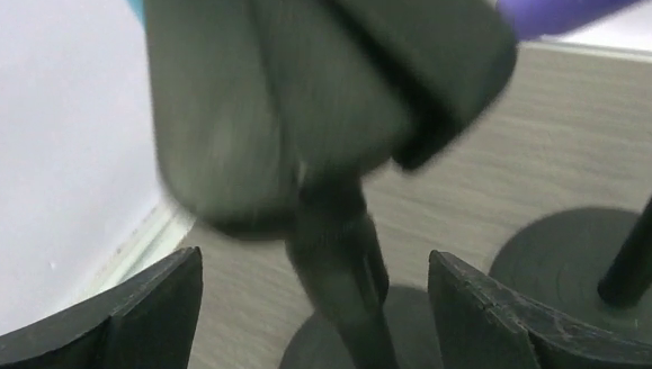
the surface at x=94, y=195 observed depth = 349 millimeters
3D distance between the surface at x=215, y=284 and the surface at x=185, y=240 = 45 millimeters
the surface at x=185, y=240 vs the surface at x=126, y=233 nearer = the surface at x=185, y=240
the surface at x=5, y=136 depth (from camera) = 285 millimeters
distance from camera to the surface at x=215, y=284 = 288 millimeters
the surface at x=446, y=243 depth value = 273 millimeters
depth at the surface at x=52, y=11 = 291 millimeters
